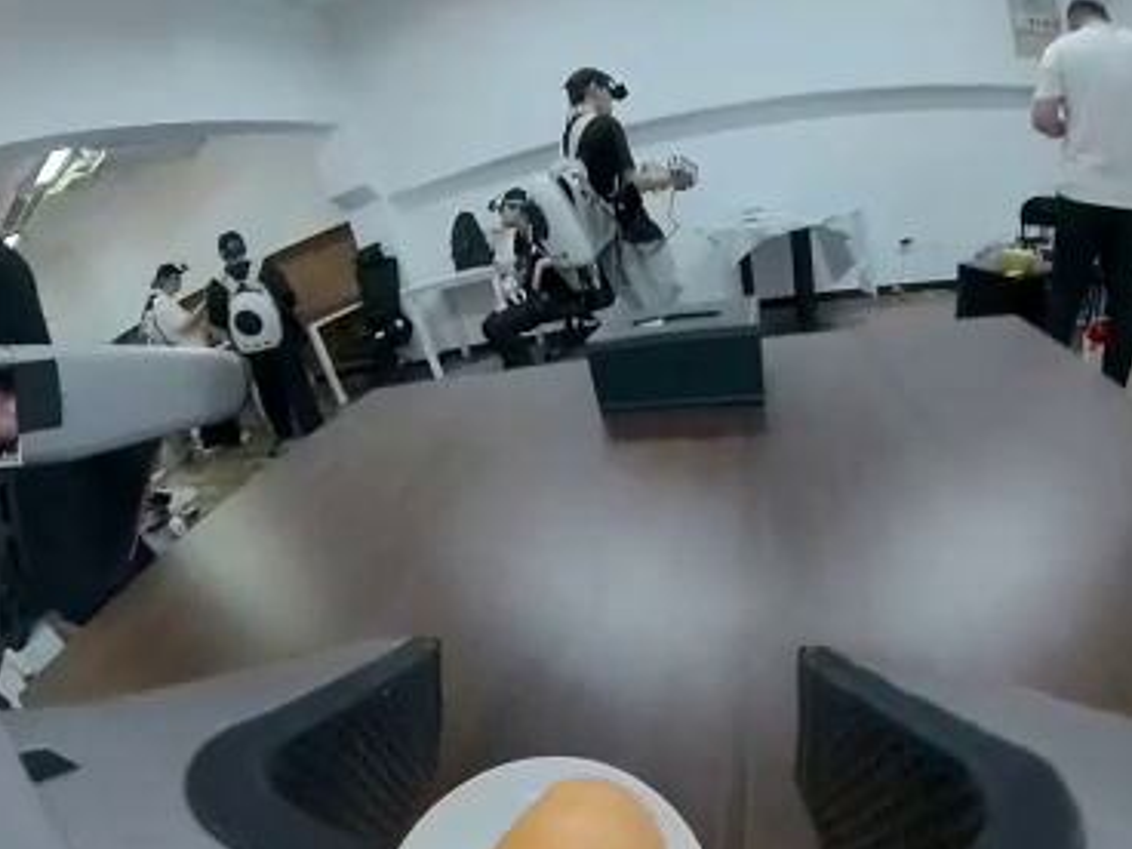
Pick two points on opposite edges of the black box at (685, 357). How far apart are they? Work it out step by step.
Real size ≈ 19.4 cm
Edges: (592, 365), (760, 352)
Size in the image = √((760 - 592)² + (365 - 352)²) = 169 px
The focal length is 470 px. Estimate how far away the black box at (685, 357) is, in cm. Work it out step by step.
Distance from the camera = focal length × real size / size in the image = 470 × 19.4 / 169 = 54.0 cm
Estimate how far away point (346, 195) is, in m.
3.074
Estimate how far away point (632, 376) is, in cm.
54.6
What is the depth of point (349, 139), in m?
2.867
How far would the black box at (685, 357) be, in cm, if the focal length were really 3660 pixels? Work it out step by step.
Distance from the camera = focal length × real size / size in the image = 3660 × 19.4 / 169 = 420.1 cm
